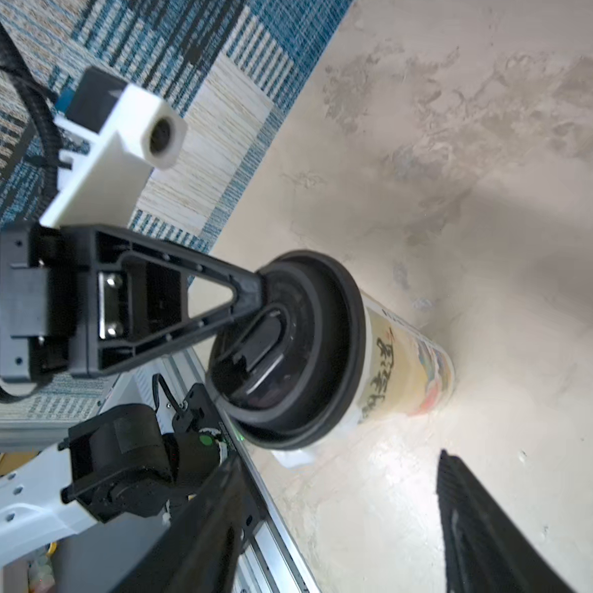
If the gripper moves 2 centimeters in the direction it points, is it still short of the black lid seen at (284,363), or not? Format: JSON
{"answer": true}
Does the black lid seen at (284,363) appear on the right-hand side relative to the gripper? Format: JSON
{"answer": false}
